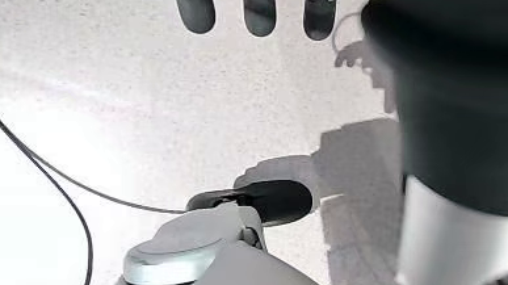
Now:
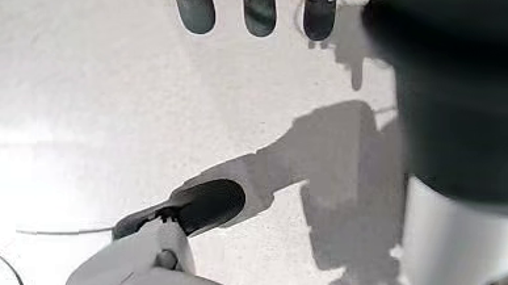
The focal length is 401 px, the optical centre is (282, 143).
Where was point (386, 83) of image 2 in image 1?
hidden
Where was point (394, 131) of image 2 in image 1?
hidden
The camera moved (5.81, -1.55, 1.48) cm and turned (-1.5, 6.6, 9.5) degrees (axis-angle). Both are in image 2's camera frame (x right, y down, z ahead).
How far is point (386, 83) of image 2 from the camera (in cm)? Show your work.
Same point in image 1: hidden, so can't triangulate
Depth by eye ≈ 71.5 cm
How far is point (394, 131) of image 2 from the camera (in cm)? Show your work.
Same point in image 1: hidden, so can't triangulate
Depth by eye ≈ 70.5 cm
